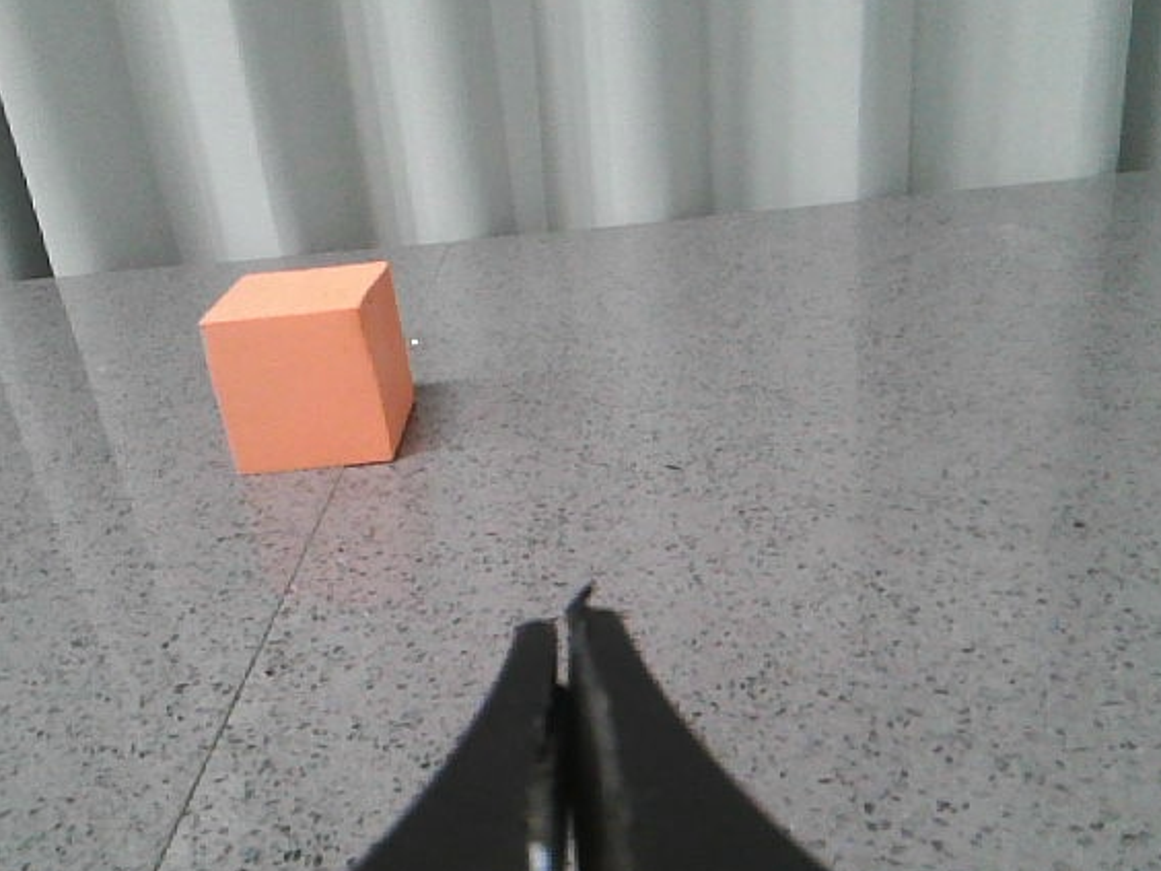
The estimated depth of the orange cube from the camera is 369 millimetres.
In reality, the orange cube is 78 millimetres wide.
